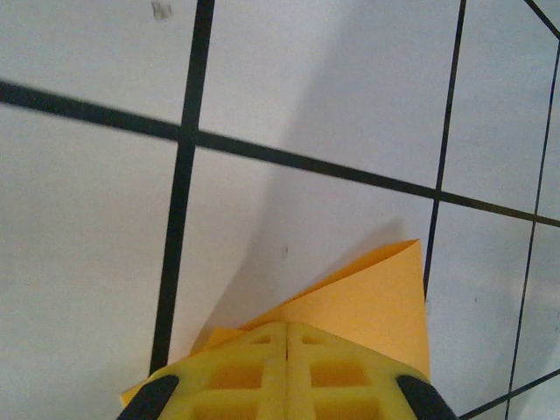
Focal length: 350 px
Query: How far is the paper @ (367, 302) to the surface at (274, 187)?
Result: Around 5.1 centimeters, point to point.
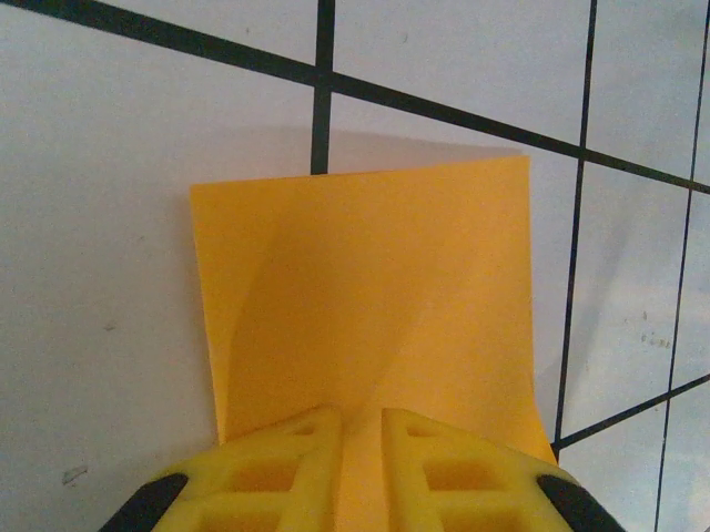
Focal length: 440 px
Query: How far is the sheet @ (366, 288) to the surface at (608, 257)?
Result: Around 11.1 centimeters, point to point.
